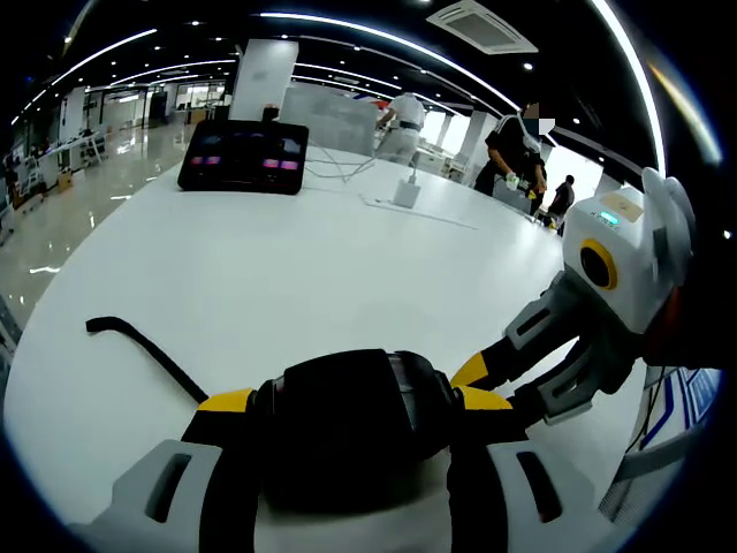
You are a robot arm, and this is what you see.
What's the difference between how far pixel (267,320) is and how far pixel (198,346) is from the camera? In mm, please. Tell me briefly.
40 mm farther.
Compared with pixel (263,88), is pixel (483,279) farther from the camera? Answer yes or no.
No
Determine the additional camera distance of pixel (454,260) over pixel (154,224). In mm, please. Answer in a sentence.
Pixel (454,260) is farther by 128 mm.
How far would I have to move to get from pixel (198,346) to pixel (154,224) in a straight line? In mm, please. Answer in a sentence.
I'd say 227 mm.
